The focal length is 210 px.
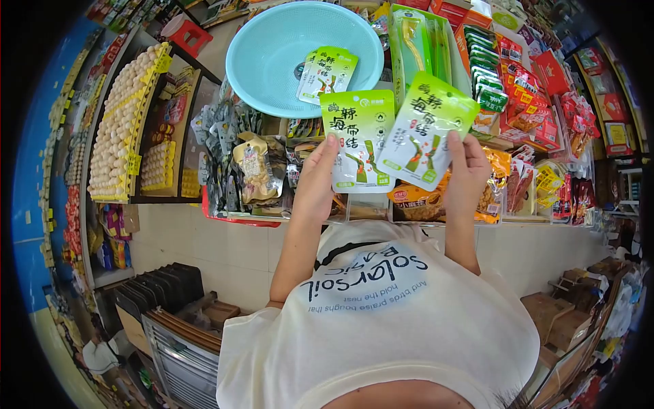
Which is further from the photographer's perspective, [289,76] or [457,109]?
[289,76]

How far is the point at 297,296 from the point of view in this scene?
276 mm

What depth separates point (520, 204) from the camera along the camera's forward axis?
0.485 meters

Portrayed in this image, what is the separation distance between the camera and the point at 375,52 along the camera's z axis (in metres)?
0.349

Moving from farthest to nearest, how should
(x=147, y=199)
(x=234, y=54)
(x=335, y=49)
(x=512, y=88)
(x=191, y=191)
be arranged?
(x=191, y=191) > (x=147, y=199) > (x=335, y=49) > (x=234, y=54) > (x=512, y=88)

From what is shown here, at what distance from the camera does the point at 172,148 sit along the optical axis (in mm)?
1028

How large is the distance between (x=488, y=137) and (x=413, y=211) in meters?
0.262

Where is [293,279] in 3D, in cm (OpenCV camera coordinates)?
(-7.2, 11.5, 35.1)

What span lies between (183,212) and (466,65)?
2239 mm

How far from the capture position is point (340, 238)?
47.8cm

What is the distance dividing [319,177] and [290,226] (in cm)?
8.7

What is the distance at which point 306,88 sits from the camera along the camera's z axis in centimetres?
41.9

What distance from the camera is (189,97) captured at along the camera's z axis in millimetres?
1018

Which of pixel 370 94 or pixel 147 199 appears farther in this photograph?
pixel 147 199

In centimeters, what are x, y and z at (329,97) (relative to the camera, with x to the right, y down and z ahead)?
(-0.7, -15.4, 25.0)

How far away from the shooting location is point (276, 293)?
0.373m

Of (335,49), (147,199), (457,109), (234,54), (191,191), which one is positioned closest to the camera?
(457,109)

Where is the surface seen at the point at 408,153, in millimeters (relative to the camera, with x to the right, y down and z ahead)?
(100, -82, 268)

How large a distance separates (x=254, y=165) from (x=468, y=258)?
1.504 ft

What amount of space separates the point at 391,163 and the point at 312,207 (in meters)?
0.127

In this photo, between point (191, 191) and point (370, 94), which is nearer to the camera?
point (370, 94)

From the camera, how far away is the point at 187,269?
157.4cm

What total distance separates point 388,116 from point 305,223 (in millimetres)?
190
